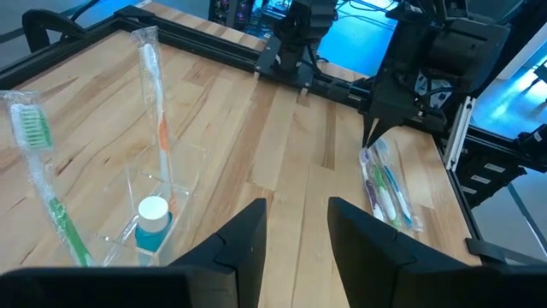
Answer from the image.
To center the gripper on the white cap, go left or right? Answer: left
How far does the toothbrush at (31,127) sit to either side of the jaws? Answer: left 161 millimetres
What's the vertical misalignment between the gripper heading and the white cap, seen in the wrist cam? Answer: down 57 millimetres
fingertips to the toothbrush at (31,127), forward component along the approach axis only? Answer: 68 millimetres
Where along the depth axis is the white cap, counting from the camera? Answer: 221 millimetres
From the camera's perspective on the wrist, up or down to point at the toothbrush at (31,127)? Answer: up
